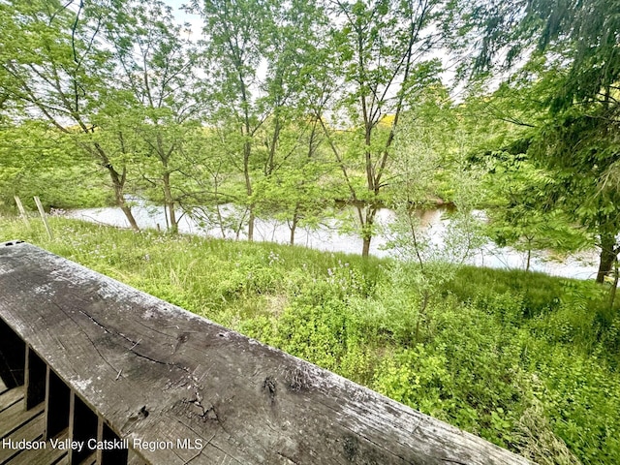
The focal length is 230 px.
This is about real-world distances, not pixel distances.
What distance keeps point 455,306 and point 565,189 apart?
1753 millimetres

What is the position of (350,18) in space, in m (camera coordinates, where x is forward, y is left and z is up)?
(4.55, -0.80, 4.24)

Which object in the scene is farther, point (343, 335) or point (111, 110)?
point (111, 110)

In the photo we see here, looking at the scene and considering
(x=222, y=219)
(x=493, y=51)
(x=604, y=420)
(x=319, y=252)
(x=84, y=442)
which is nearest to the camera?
(x=84, y=442)

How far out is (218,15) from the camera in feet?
20.0

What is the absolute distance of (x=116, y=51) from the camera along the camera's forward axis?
559 centimetres

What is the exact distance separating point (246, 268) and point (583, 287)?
4.27m

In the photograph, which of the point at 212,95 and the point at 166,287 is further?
the point at 212,95

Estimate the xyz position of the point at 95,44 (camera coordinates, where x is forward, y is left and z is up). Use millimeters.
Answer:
(5262, 4931, 4330)

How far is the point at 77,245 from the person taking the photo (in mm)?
4742

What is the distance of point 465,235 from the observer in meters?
2.17

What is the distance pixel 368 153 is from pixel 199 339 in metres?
5.41

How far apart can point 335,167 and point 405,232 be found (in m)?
3.93

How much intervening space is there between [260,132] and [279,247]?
4.35 metres

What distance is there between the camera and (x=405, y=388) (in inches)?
75.0

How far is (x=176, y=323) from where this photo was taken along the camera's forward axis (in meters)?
0.87

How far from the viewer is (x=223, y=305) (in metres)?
3.10

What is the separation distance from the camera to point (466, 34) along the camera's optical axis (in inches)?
161

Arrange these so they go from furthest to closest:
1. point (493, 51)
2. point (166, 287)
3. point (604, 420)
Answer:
point (166, 287) → point (493, 51) → point (604, 420)

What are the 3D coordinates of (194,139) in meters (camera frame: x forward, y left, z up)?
(6.50, 3.29, 2.66)

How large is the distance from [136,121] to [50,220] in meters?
5.60

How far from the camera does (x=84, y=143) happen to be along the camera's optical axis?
5.97 metres

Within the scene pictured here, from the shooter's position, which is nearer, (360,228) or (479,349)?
(479,349)
